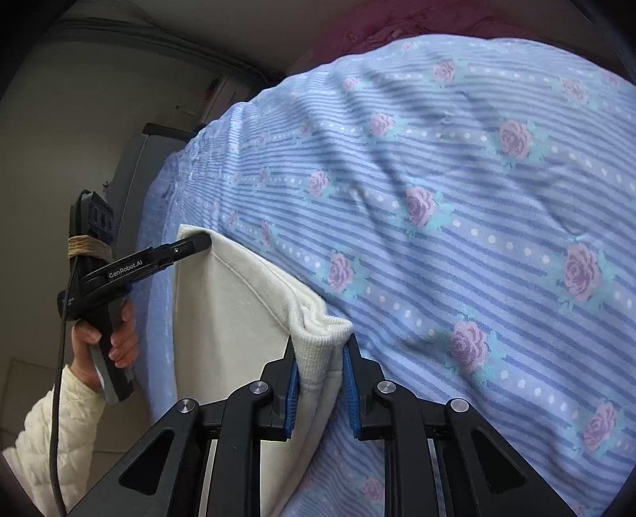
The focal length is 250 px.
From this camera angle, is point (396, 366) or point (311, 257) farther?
point (311, 257)

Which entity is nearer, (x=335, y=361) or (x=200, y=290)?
(x=335, y=361)

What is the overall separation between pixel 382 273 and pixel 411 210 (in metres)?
0.033

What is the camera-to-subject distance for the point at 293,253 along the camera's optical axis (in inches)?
6.32

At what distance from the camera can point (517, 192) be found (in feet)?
0.235

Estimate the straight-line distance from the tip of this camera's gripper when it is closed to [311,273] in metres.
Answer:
0.041

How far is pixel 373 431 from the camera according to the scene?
64 mm

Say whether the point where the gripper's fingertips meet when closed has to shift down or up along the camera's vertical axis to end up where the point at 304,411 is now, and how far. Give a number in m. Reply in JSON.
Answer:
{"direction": "down", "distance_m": 0.031}

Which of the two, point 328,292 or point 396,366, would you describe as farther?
point 328,292

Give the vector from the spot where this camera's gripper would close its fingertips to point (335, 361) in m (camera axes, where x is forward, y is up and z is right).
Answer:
(-0.023, -0.004, 0.005)

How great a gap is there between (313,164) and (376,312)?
0.112 meters

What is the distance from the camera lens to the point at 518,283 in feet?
0.228

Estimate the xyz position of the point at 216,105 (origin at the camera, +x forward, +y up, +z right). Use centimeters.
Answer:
(124.2, 112.0, -71.0)

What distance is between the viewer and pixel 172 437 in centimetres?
5.2

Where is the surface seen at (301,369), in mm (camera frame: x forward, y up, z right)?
(100, -42, -9)

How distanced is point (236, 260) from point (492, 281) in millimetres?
183

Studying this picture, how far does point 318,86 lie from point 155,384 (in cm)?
83.2

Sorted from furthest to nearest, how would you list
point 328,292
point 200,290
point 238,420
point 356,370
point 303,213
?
1. point 200,290
2. point 303,213
3. point 328,292
4. point 356,370
5. point 238,420

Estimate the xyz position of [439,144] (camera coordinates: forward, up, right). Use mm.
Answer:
(98, 63, 58)

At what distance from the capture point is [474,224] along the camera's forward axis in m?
0.085

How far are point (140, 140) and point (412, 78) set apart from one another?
5.808 ft

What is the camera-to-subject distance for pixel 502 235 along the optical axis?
76 millimetres

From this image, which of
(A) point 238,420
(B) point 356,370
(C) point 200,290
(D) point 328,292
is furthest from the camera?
(C) point 200,290

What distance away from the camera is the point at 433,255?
0.096 m

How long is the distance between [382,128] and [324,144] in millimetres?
48

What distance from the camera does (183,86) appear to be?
4.036 ft

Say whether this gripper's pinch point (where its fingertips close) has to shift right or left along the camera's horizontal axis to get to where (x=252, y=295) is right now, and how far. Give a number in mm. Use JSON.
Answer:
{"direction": "left", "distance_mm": 54}
